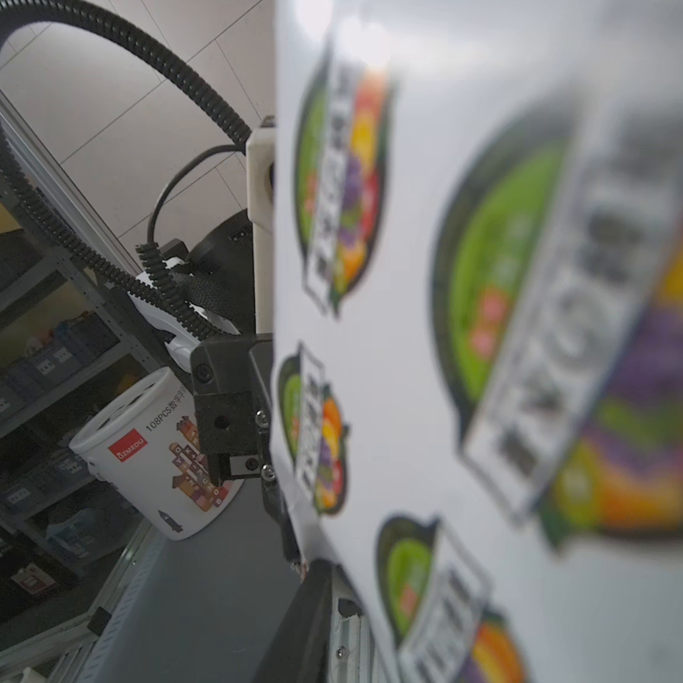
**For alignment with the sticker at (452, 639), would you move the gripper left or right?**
right

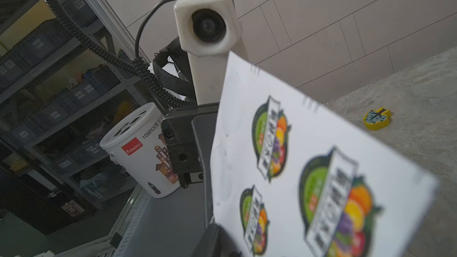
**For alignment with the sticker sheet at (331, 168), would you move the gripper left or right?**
right

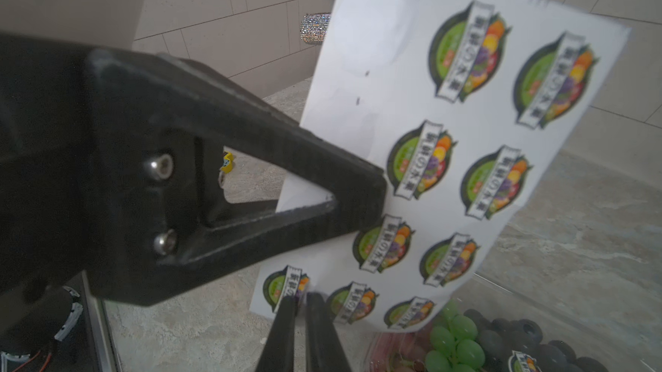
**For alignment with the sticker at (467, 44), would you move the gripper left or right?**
right

